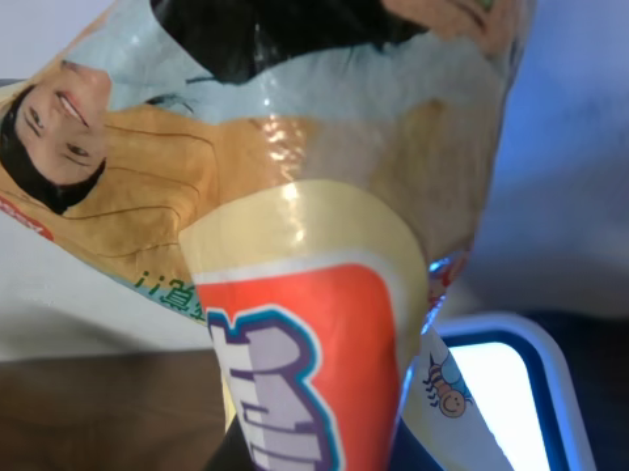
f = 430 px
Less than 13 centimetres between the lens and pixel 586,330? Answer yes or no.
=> no
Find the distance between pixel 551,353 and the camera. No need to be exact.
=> 17 centimetres
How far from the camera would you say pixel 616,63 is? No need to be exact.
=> 14 centimetres
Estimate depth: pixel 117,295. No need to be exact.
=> 38 centimetres
